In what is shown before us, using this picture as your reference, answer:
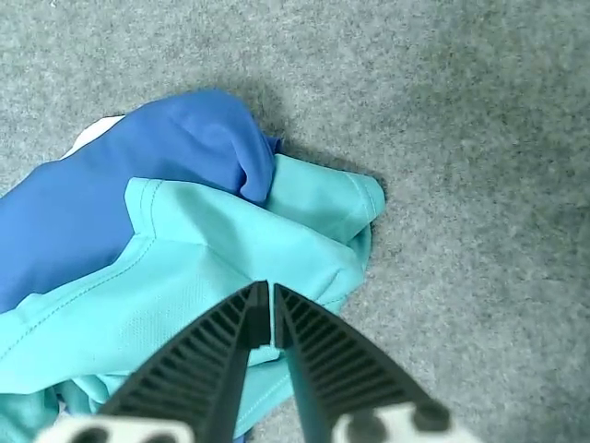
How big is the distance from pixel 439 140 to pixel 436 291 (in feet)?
0.301

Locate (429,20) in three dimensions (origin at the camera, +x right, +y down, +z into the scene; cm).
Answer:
(8.2, -12.1, 25.2)

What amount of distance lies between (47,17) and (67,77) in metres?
0.051

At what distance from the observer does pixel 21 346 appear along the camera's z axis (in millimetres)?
205

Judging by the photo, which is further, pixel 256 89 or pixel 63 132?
pixel 63 132

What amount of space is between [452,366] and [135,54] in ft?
0.981

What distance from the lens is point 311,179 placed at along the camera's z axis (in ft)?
0.807

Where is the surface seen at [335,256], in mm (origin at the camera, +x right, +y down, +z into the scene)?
(22, 18, 220)

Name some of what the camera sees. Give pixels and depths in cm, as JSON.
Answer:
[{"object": "turquoise shirt", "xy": [231, 250], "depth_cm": 22.4}, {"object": "blue shirt", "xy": [102, 185], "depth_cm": 25.1}]

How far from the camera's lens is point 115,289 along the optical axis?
0.697 feet

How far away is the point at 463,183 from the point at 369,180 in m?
0.056

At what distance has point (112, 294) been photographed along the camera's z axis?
0.691 ft

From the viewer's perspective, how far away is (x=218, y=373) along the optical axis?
9.1 centimetres

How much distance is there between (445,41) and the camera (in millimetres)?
250

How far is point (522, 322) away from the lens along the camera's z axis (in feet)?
0.808

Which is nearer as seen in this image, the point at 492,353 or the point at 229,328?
the point at 229,328

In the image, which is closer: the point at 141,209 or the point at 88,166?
the point at 141,209

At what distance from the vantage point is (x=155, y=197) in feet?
0.727
